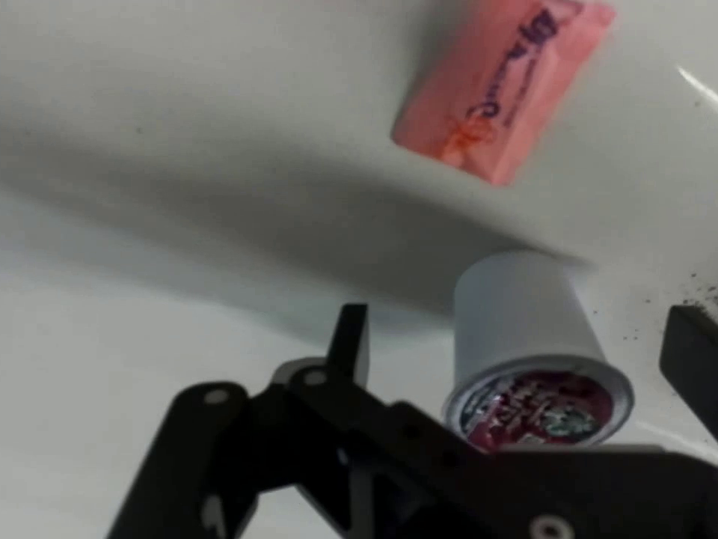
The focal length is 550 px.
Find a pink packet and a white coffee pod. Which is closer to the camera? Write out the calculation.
Pink packet: pixel (505, 93), depth ≈ 12.0 cm
White coffee pod: pixel (523, 318), depth ≈ 14.1 cm
Depths: 12.0 < 14.1
Closer to the camera: pink packet
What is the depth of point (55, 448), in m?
0.231
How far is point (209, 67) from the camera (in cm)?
12.2
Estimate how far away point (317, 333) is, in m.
0.185
